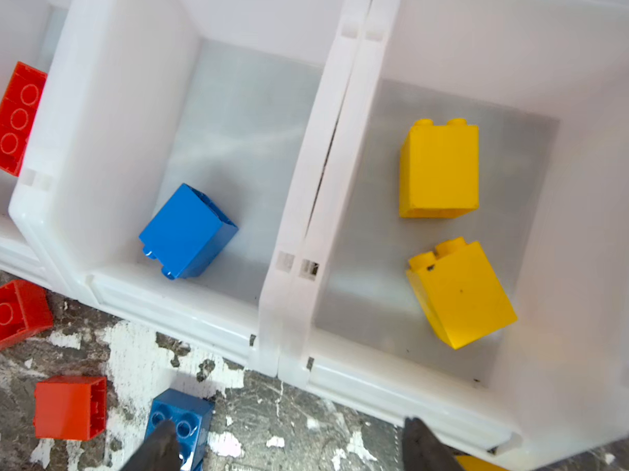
Operator: Trimming the picture from its left side, which would disappear sooner: the yellow lego at pixel (457, 287) or the square blue lego at pixel (189, 231)?
Robot: the square blue lego
Operator: If you cut the picture in two and binned the half without the yellow lego at pixel (457, 287), which half, right or left, did you bin?
Robot: left
Operator: If I nudge the square blue lego at pixel (189, 231) horizontally to decrease its separation from the gripper, does it move right or left?
Robot: right
